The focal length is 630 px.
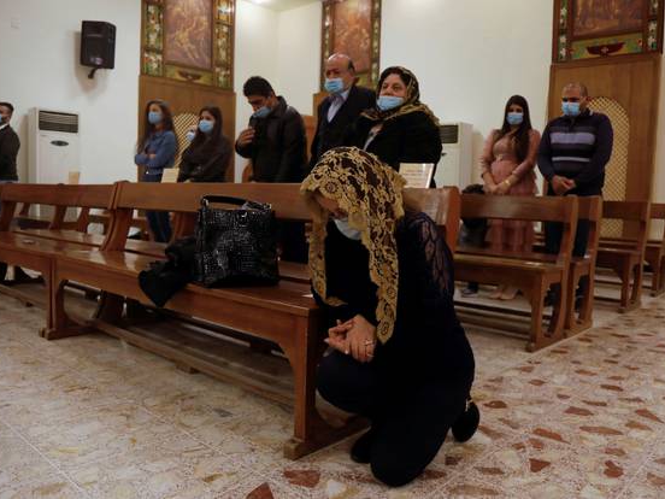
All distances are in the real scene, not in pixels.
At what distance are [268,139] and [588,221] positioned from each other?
6.60 feet

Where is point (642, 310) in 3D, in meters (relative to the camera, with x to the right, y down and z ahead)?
(2.20, 0.43, 4.45)

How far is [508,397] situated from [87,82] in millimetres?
7654

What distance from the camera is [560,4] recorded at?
23.5 ft

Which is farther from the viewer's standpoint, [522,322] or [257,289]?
[522,322]

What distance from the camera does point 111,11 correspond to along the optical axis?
27.8 feet

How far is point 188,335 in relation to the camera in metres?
3.21

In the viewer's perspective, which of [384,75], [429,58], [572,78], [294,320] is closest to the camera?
[294,320]

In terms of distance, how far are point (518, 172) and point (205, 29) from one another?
6523mm

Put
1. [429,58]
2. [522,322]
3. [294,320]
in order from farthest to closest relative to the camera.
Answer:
1. [429,58]
2. [522,322]
3. [294,320]

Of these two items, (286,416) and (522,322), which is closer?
(286,416)

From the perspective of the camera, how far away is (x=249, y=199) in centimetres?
243

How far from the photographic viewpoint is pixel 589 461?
1.83m

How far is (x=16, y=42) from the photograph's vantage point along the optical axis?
303 inches

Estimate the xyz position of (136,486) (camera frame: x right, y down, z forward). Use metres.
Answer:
(-0.50, 0.60, 1.61)

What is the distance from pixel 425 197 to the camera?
1942 mm

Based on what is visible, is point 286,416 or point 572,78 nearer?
point 286,416

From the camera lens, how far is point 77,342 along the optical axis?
3.06 meters

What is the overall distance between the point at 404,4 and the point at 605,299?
5.56 meters

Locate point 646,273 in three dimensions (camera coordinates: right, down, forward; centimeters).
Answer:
(334, 25, 669)

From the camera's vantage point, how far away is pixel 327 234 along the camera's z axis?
180 centimetres

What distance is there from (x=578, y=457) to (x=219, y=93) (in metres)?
8.73

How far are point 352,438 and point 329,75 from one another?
1.96 metres
